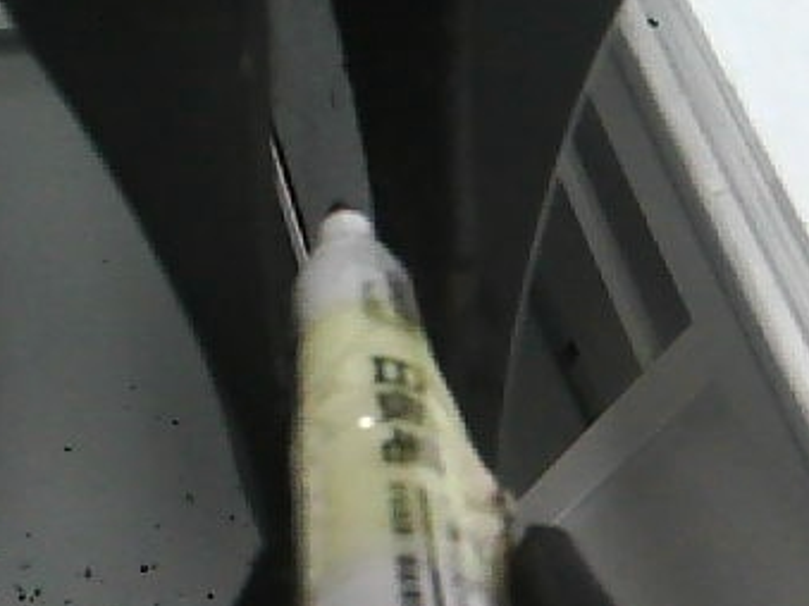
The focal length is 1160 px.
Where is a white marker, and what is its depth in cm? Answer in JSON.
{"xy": [399, 504], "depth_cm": 9.5}
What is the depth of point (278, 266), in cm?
12.1
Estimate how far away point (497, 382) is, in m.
0.136
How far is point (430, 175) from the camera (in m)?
0.125
